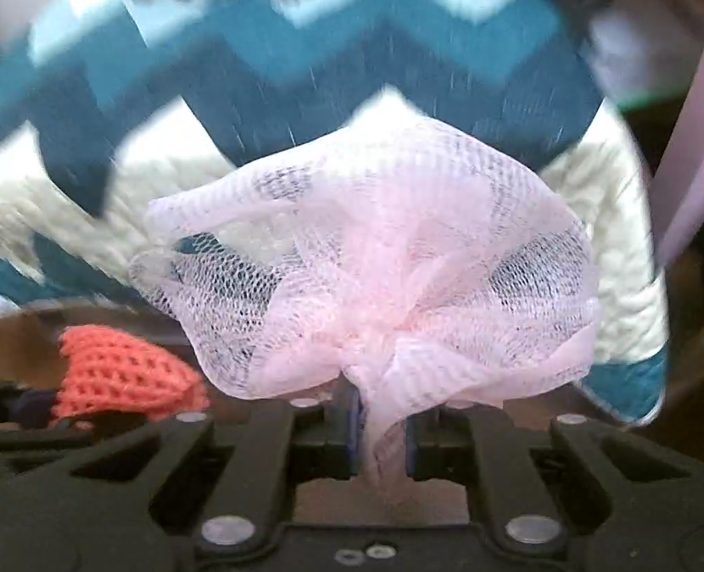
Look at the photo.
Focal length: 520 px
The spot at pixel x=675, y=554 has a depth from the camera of 1.8 inches.
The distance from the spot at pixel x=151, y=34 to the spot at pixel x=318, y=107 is 8.7 inches.
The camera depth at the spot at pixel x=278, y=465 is 2.9 inches.
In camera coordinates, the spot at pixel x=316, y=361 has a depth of 5.1 inches.
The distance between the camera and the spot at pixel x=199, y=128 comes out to 12.7 inches.
